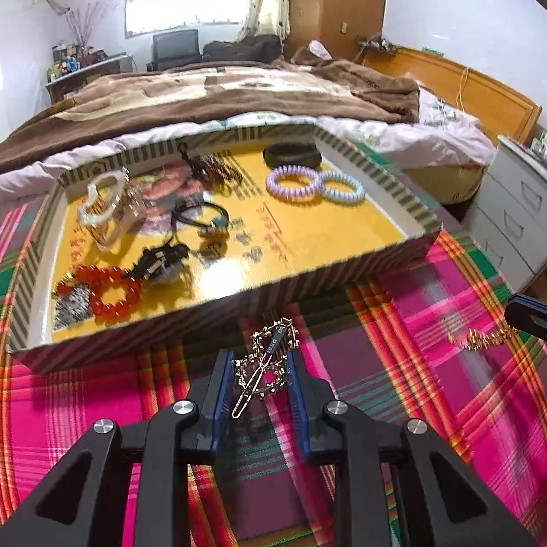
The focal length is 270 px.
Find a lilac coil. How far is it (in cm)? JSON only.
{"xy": [289, 194], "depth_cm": 22.8}
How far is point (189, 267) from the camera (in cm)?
18.1
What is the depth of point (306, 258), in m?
0.19
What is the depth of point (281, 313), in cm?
16.6
